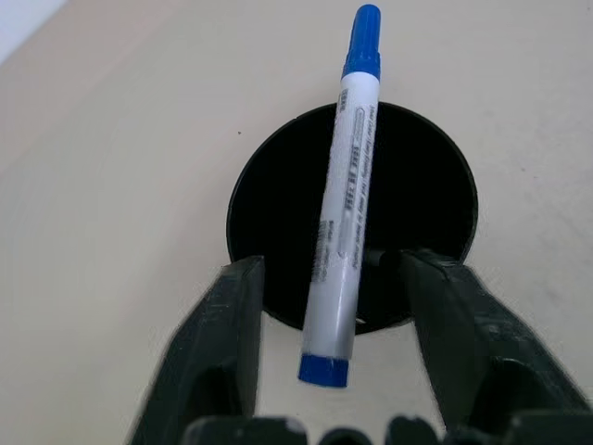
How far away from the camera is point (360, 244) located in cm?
12.4

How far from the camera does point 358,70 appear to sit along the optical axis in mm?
146

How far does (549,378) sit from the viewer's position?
0.062m

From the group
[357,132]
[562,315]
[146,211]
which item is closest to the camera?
[357,132]

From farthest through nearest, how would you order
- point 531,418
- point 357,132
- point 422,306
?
point 357,132 → point 422,306 → point 531,418

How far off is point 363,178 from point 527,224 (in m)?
0.126

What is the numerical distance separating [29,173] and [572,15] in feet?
1.570

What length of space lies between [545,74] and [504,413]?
230mm

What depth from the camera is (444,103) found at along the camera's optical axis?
238mm

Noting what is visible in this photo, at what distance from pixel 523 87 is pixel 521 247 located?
0.333 ft

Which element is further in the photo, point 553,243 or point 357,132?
point 553,243

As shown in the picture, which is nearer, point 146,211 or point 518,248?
point 518,248

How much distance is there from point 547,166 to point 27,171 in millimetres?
456

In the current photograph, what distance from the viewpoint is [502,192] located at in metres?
0.210

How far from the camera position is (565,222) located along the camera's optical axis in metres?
0.195

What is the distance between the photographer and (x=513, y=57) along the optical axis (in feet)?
0.756

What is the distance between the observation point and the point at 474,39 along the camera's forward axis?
0.244 m

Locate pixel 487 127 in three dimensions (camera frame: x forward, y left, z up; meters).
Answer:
(0.224, -0.118, 0.060)

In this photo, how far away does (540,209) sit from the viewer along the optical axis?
201 mm

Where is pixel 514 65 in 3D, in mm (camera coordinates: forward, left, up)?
(229, -138, 101)

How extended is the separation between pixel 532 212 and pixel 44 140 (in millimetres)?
444

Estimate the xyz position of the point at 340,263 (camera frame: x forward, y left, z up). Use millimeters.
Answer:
(118, -14, -13)

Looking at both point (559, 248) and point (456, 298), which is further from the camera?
point (559, 248)
